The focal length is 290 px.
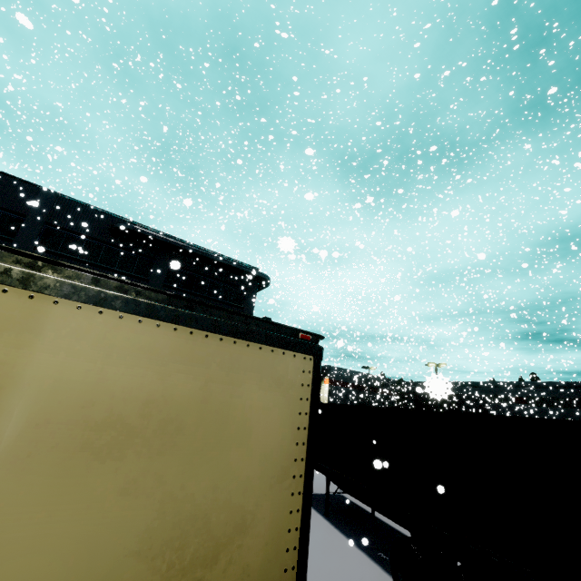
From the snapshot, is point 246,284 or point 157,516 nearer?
point 157,516

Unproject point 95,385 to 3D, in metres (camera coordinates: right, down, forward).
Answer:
(-1.20, 0.59, 1.79)

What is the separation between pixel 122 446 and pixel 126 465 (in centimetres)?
12

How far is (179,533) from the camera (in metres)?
1.85

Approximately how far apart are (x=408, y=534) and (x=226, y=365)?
10.8m

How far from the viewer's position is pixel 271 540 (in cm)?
216

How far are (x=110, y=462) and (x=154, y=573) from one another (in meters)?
0.71

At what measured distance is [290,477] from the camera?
7.75ft

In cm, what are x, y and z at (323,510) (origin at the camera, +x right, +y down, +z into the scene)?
(120, 795, 1048)

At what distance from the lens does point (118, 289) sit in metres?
2.03

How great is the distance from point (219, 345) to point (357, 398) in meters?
59.5

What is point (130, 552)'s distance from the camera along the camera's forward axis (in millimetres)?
1693

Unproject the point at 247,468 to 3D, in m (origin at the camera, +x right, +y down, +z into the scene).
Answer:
(-0.32, 1.34, 2.19)

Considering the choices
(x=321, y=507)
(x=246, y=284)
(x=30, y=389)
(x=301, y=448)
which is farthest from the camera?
(x=246, y=284)

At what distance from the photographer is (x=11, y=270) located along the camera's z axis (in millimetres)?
1693

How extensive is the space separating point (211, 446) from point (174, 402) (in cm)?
41

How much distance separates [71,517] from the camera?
5.22 feet

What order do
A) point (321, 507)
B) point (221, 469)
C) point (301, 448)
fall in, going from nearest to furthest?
point (221, 469)
point (301, 448)
point (321, 507)

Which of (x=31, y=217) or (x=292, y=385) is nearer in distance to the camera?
(x=292, y=385)

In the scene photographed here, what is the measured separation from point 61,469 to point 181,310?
3.67 ft

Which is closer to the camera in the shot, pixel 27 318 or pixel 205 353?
pixel 27 318

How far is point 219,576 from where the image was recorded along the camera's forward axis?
6.28 ft

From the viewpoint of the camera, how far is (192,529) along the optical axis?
1.89 m
